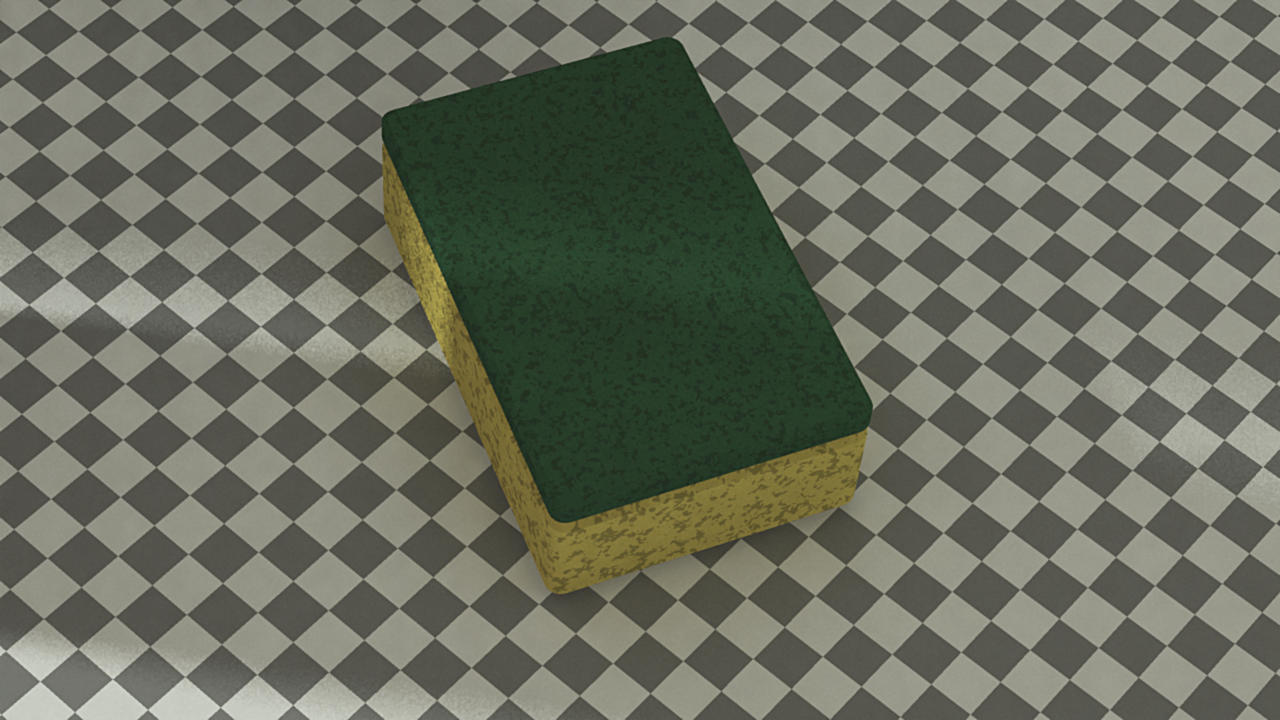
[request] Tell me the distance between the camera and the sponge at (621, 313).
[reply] 18.6 inches.
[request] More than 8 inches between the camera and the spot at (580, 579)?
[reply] Yes.
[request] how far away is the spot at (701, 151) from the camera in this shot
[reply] 19.4 inches.
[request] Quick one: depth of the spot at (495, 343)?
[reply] 18.4 inches.
